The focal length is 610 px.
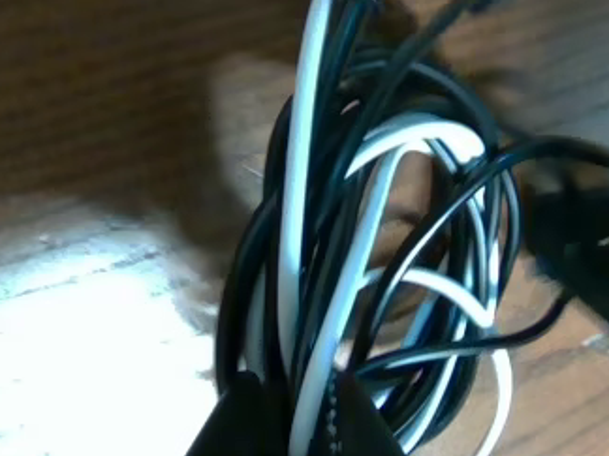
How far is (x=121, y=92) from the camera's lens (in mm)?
115

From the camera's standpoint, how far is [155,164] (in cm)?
12.2

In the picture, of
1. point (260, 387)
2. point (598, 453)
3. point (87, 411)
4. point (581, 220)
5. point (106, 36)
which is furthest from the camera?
point (598, 453)

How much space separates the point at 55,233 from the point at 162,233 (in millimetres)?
21

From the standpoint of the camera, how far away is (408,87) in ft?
0.429

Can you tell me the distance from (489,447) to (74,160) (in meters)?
0.150

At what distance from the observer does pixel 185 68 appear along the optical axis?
11.8cm

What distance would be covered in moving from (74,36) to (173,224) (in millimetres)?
42

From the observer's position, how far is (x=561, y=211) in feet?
0.526

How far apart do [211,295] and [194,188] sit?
0.025 meters

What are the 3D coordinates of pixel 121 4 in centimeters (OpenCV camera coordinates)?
(-3.4, -4.1, 10.9)

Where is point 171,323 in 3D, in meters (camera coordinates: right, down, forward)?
(-0.029, 0.021, 0.135)

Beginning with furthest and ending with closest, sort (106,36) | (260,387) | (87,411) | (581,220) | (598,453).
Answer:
(598,453) → (581,220) → (87,411) → (106,36) → (260,387)

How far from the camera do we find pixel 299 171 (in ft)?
0.295

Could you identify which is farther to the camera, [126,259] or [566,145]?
[566,145]

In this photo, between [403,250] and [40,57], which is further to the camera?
[403,250]

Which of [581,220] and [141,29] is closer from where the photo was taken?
[141,29]

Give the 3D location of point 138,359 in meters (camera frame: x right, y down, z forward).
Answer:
(-0.036, 0.029, 0.135)

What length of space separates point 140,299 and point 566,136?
0.118 meters

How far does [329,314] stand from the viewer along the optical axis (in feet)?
0.278

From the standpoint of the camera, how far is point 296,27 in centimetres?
12.4

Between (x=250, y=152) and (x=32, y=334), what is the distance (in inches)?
2.27

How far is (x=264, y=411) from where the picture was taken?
8.1 cm
